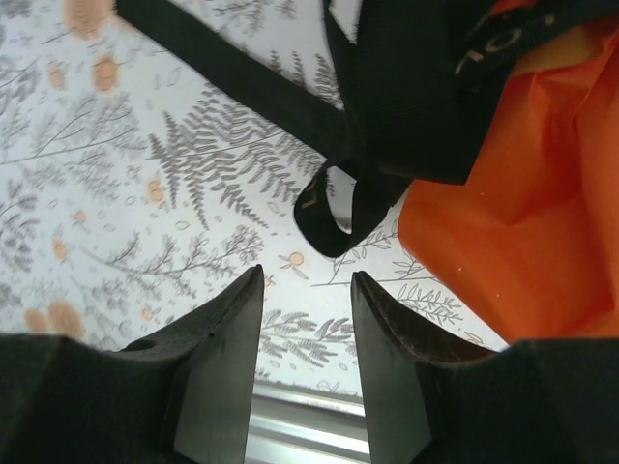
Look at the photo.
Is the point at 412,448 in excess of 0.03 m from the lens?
yes
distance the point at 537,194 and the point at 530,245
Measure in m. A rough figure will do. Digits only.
0.02
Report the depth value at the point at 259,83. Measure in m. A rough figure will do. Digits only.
0.21
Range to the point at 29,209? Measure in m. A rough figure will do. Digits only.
0.31
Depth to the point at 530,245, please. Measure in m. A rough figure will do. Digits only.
0.14
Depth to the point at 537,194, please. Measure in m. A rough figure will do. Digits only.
0.13
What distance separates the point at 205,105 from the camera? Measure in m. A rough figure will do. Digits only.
0.22
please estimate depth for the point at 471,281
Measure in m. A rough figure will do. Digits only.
0.14
